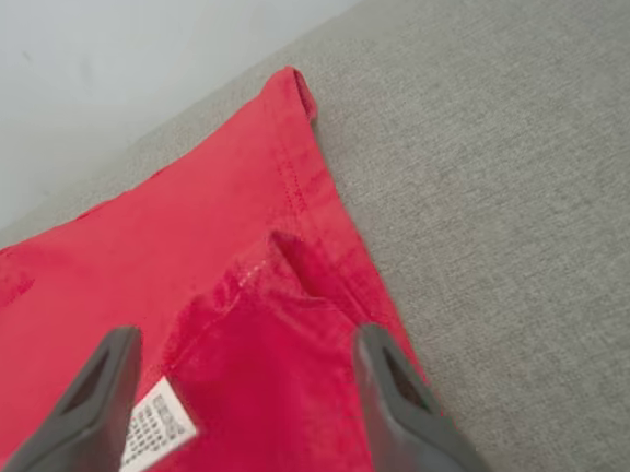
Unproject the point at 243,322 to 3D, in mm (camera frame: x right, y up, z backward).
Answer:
(-21, -26, -156)

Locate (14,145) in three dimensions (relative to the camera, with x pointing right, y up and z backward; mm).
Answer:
(-254, 77, -439)

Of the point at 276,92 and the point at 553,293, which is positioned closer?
the point at 553,293

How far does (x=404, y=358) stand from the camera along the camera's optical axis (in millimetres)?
95

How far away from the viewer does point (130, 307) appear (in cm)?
20.2

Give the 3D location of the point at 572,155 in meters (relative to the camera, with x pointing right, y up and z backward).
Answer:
(0.076, 0.024, -0.169)

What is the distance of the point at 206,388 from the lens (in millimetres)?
154

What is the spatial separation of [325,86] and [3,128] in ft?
1.050

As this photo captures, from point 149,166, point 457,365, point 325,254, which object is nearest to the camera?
point 457,365

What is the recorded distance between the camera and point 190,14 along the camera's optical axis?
1.334 ft

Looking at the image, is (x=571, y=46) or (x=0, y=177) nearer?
(x=571, y=46)

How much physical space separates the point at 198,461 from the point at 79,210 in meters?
0.165

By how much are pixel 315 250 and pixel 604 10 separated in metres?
0.134

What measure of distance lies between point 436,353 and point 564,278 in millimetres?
38

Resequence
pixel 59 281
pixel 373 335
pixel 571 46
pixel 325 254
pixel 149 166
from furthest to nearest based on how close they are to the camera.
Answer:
pixel 149 166 → pixel 59 281 → pixel 571 46 → pixel 325 254 → pixel 373 335

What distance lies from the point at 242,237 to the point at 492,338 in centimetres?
9.5

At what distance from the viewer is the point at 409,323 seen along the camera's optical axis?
0.153 metres

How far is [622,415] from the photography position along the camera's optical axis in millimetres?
122

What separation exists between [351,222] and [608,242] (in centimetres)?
7.4

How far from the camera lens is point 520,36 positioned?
211 millimetres

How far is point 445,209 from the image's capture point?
174mm

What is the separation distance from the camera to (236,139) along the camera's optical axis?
0.236 metres

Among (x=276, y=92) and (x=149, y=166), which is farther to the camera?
(x=149, y=166)
